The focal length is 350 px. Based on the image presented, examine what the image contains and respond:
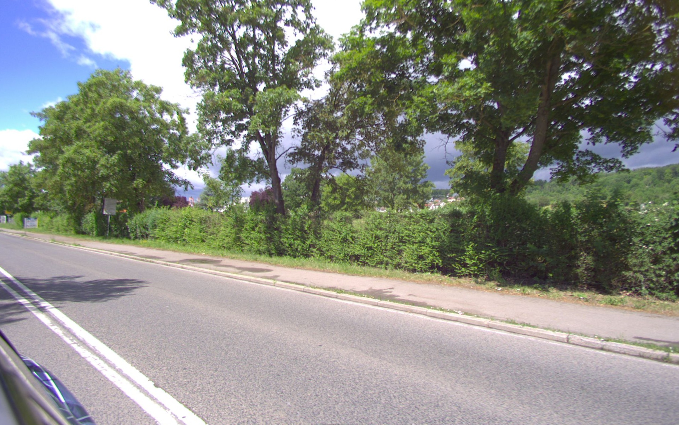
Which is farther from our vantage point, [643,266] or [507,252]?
[507,252]

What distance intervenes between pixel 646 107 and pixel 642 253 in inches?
120

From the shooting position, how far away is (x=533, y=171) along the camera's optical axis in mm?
9305

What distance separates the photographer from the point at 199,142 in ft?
53.8

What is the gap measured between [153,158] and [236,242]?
13250 mm

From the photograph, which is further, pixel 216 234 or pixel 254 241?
pixel 216 234

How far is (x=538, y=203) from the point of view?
9.06 metres

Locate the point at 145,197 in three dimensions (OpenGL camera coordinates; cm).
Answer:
(-1537, 106, -2876)

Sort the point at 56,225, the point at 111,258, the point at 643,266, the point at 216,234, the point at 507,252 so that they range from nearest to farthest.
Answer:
the point at 643,266 < the point at 507,252 < the point at 111,258 < the point at 216,234 < the point at 56,225

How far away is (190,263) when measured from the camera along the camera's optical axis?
12.5m

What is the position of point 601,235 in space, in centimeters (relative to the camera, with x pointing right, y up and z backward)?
(573, -50, -757)

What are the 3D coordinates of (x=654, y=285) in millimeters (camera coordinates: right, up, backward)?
(6469, -1463, -7126)

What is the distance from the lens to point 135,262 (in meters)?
13.2

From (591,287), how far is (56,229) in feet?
165

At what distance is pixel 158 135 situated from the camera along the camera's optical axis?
2583 cm

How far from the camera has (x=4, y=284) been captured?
804cm

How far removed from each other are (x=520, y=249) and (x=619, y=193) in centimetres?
221

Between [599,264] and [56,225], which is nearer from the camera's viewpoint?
[599,264]

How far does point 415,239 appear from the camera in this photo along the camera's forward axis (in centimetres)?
1025

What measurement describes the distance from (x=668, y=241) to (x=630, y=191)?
3.82 ft

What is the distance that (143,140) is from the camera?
2470 centimetres

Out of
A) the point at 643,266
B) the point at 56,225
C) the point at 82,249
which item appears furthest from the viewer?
the point at 56,225

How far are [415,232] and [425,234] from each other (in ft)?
1.19
